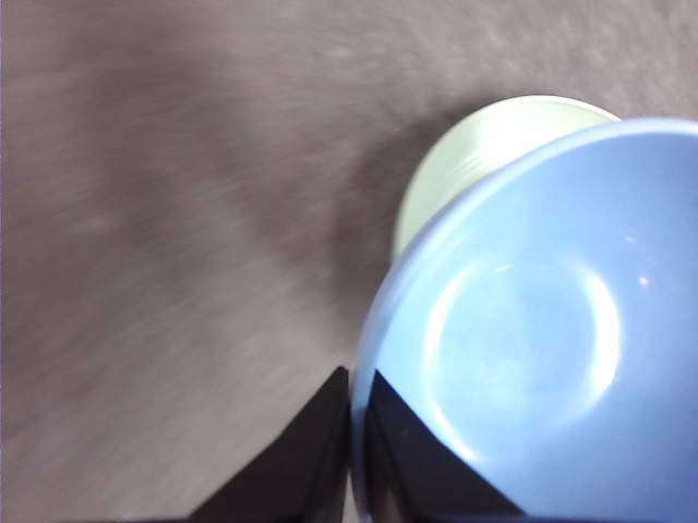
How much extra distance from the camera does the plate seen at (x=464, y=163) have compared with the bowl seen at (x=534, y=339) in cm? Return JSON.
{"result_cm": 12.9}
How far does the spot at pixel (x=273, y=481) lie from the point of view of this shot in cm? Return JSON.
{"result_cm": 7.5}
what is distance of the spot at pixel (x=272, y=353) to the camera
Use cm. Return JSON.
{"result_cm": 24.7}
